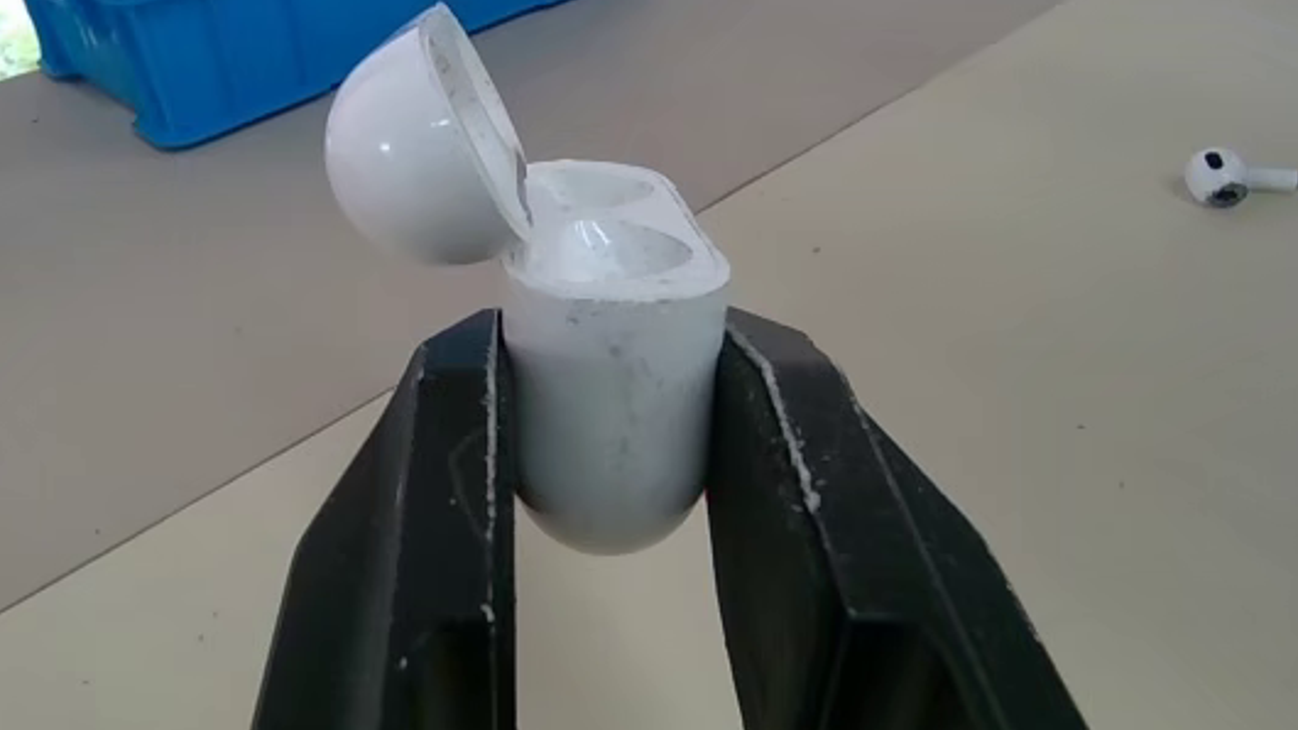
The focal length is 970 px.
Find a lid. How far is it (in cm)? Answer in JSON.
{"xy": [424, 162], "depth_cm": 7.7}
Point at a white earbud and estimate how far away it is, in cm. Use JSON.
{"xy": [1220, 180], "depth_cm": 27.3}
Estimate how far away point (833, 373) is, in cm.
7.7
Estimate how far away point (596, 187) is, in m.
0.086
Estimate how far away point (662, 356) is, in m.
0.079
